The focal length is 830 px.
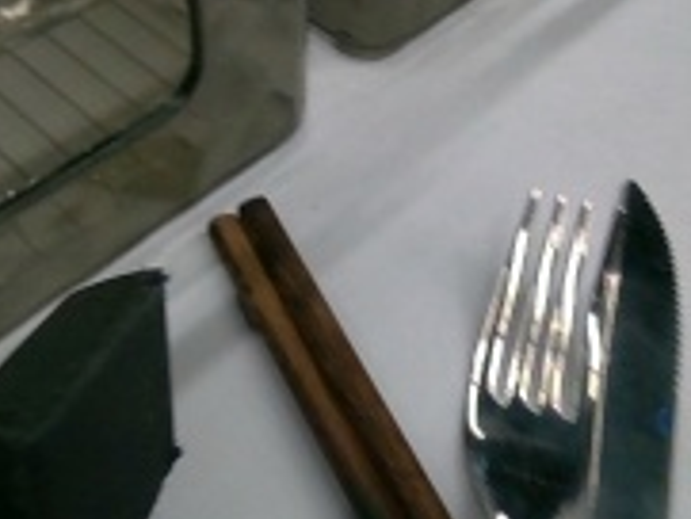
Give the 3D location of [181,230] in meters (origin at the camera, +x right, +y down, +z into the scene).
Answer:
(-0.035, -0.006, 0.180)

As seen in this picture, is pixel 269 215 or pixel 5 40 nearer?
pixel 5 40

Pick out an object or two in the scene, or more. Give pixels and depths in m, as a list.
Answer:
- fork (532, 387): 0.160 m
- steak knife (631, 425): 0.154 m

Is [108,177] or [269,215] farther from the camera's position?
[269,215]

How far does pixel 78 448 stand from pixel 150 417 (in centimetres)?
1.9

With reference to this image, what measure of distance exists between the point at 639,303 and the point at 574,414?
0.104 ft

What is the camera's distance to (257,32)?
16.2 centimetres

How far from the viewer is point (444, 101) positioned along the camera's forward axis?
20.8 centimetres

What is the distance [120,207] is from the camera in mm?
163

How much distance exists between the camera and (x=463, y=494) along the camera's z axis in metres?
0.148

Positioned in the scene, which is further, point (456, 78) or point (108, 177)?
point (456, 78)

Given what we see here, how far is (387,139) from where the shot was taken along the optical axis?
19.9cm

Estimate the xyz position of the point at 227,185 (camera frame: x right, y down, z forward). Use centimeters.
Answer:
(-2.6, -1.7, 18.8)

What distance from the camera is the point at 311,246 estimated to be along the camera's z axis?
0.179 meters

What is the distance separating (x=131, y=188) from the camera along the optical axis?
6.37 inches

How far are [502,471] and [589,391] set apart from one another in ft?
0.084

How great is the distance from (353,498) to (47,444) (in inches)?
3.32

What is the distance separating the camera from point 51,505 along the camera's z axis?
67mm
